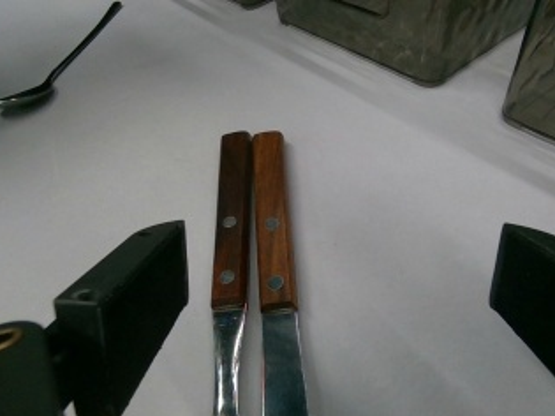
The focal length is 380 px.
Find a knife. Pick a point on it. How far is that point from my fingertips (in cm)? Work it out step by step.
Where the fingertips would meet: at (331, 234), depth: about 11.2 cm
Knife: at (284, 392), depth: about 12.0 cm
Forward = object depth - fingertip depth = 12.0 - 11.2 = 0.8 cm
Right of the fingertips: about -1.4 cm
Down from the fingertips: about 5.0 cm
Straight-line distance = sqrt(forward^2 + right^2 + down^2) = sqrt(0.8^2 + (-1.4)^2 + 5.0^2) = 5.3 cm
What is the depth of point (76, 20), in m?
0.357
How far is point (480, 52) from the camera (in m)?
0.227
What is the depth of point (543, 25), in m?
0.155
